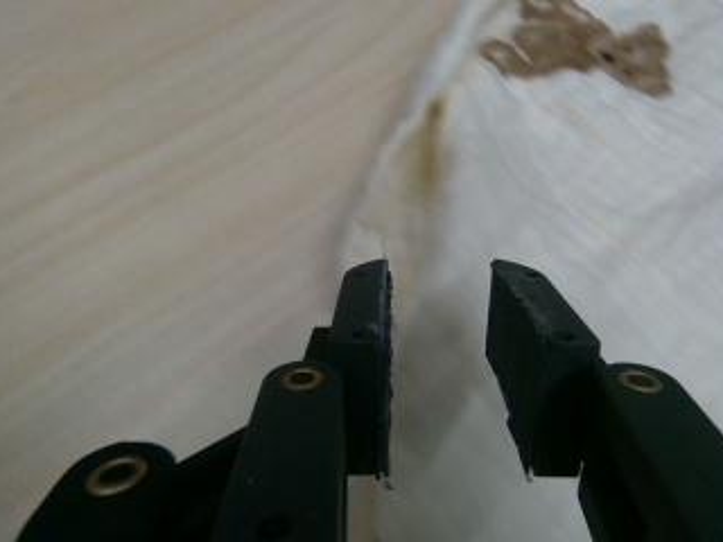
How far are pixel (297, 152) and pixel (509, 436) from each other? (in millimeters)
115
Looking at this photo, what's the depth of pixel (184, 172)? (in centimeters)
17.3
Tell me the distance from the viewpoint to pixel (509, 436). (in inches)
5.0
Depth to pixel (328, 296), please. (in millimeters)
149
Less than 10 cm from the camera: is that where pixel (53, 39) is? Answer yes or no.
No
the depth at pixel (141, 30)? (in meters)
0.206
